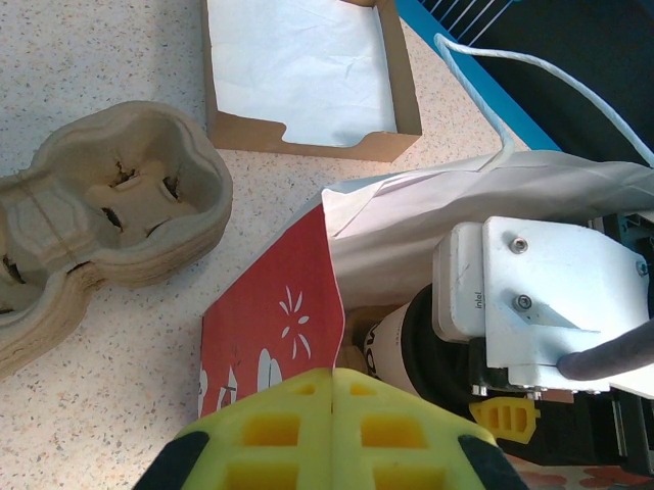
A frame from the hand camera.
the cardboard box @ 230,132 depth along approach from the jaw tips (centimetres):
28.7
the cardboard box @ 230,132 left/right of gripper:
left
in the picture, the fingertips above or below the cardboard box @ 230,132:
below
